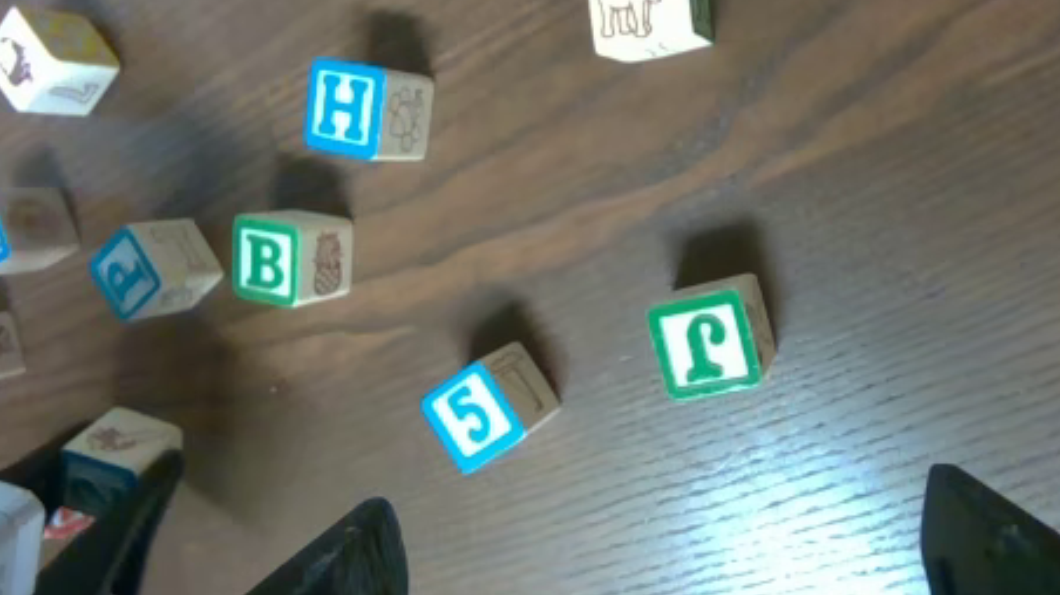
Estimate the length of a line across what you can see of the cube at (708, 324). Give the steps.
Physical size ~ 3.3 cm
Endpoints: (699, 285), (726, 392)
Apparent size = sqrt((726 - 699)**2 + (392 - 285)**2) = 110 px
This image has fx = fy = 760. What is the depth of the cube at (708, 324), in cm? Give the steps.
Depth = focal length * physical size / apparent size = 760 * 3.3 / 110 = 22.8 cm
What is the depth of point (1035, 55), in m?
0.22
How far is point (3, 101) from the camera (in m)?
0.35
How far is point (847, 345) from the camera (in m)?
0.24
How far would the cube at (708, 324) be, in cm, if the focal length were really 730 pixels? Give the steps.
Depth = focal length * physical size / apparent size = 730 * 3.3 / 110 = 21.9 cm
